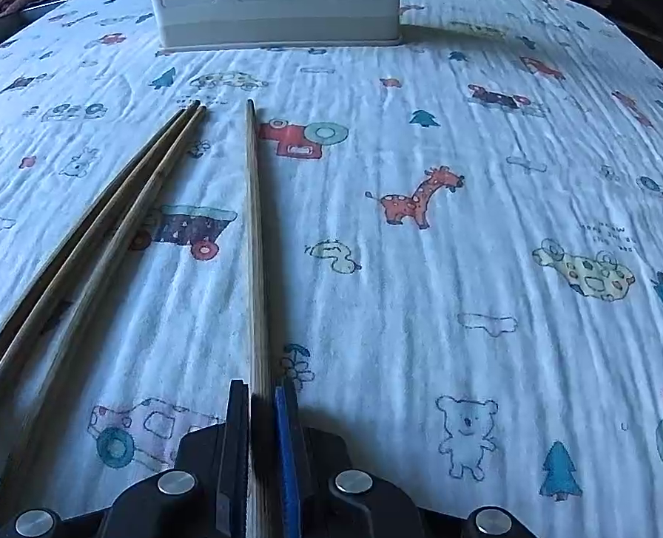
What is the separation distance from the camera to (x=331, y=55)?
296mm

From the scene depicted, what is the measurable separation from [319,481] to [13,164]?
0.254m

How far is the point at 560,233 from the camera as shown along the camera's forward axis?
183 mm

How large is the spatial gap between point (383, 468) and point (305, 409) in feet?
0.095

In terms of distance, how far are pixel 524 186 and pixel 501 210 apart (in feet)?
0.083

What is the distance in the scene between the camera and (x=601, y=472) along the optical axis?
11.5cm

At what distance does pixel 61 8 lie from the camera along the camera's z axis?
19.52 inches

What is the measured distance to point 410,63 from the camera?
0.289 meters

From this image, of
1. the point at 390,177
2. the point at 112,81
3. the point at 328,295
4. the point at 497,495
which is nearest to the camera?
the point at 497,495

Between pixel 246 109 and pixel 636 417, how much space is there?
0.764 feet

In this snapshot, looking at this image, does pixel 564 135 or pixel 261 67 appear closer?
pixel 564 135

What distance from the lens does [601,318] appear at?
153 mm

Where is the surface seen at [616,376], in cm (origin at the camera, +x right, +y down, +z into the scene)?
(10.4, 3.6, 13.7)

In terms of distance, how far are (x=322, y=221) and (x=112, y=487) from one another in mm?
124

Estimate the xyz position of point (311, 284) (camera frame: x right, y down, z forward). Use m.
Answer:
(-0.007, 0.006, 0.160)

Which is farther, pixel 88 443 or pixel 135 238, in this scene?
pixel 135 238

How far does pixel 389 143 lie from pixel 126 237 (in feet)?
0.434

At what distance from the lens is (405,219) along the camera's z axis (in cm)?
18.4

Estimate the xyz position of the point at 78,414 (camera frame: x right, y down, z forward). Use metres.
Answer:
(-0.079, 0.047, 0.123)

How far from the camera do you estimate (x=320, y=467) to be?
88 mm

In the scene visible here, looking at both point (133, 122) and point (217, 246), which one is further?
point (133, 122)

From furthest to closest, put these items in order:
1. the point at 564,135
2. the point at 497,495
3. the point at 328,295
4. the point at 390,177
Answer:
the point at 564,135
the point at 390,177
the point at 328,295
the point at 497,495

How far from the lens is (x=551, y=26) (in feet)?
1.296
